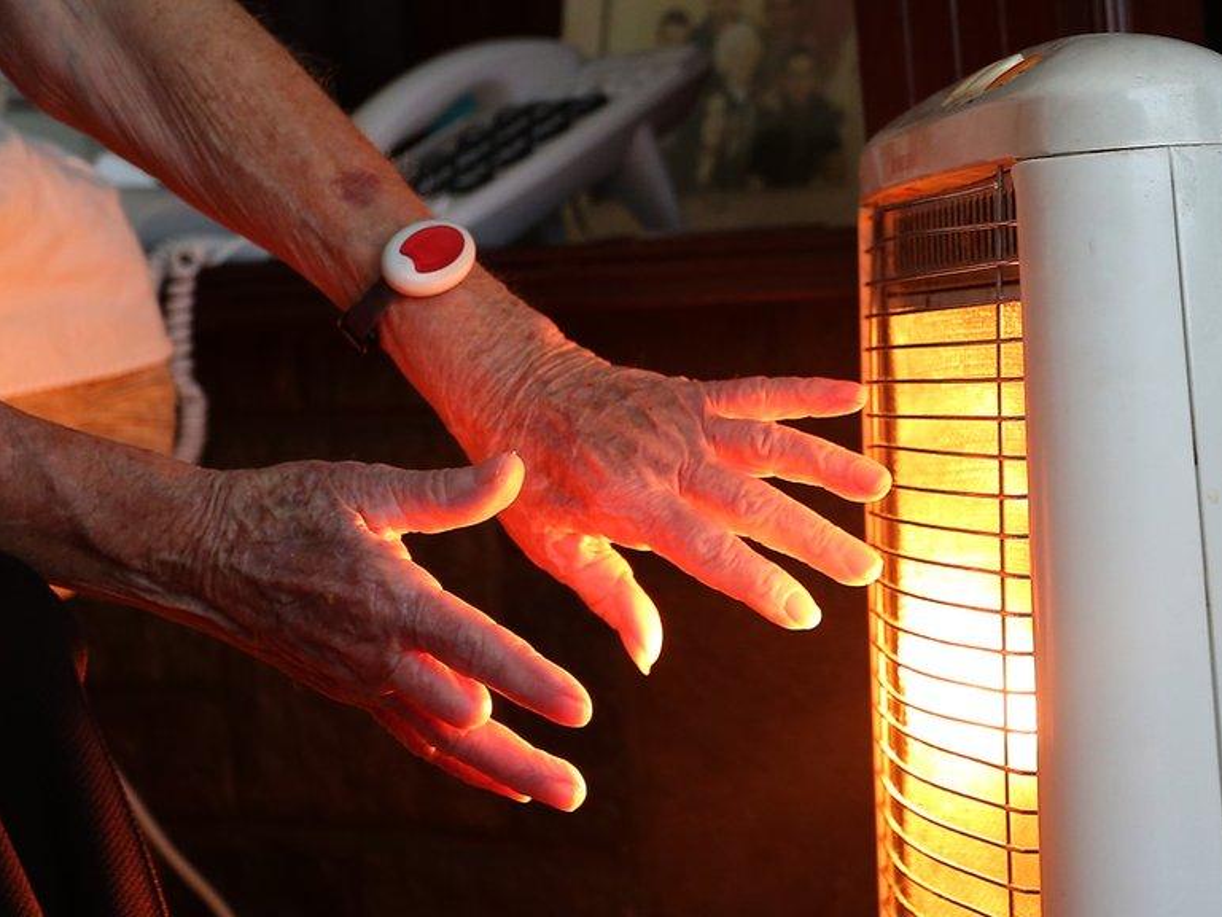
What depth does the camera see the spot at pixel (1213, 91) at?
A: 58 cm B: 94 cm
B

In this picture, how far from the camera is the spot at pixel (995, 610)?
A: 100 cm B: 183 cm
A

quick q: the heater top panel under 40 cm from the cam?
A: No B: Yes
A

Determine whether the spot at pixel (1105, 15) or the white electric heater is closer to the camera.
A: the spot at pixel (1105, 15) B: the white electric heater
B

